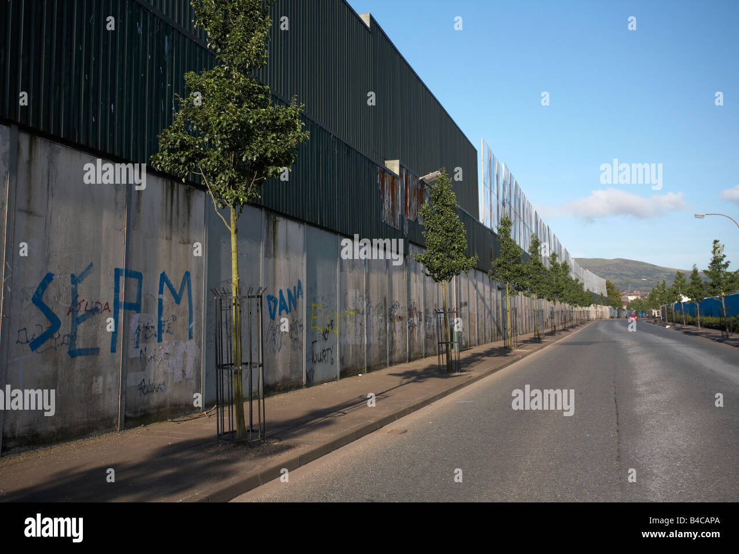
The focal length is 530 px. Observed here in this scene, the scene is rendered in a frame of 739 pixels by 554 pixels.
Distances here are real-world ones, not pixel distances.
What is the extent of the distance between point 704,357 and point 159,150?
21289 millimetres

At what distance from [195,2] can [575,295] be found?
69.8 meters

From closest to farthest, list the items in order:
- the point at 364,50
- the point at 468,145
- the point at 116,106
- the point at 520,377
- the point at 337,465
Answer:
the point at 337,465 → the point at 116,106 → the point at 520,377 → the point at 364,50 → the point at 468,145

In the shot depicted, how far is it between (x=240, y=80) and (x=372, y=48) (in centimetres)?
1625

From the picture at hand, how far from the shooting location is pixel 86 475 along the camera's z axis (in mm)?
5856

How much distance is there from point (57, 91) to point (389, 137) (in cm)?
1664

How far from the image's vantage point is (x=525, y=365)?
19938mm

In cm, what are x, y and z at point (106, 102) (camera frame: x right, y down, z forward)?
(-419, -277, 844)

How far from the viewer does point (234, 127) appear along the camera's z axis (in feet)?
23.6

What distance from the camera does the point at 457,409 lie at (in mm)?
10764

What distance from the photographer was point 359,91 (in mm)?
20503

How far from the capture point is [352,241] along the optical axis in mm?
17425

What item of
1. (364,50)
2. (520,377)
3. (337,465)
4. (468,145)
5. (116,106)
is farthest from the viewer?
(468,145)

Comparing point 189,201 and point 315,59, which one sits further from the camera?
point 315,59

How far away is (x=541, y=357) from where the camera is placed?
23.4 metres

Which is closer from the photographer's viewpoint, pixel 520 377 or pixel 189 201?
pixel 189 201

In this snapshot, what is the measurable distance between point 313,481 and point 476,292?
2785cm

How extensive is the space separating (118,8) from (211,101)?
3204 millimetres

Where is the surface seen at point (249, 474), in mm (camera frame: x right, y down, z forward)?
(-1326, 2190, 5858)

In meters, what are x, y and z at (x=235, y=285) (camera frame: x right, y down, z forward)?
(-1.85, 0.12, 7.33)

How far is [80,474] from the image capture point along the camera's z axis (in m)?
5.91

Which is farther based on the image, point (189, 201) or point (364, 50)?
point (364, 50)

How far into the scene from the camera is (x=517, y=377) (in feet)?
52.9
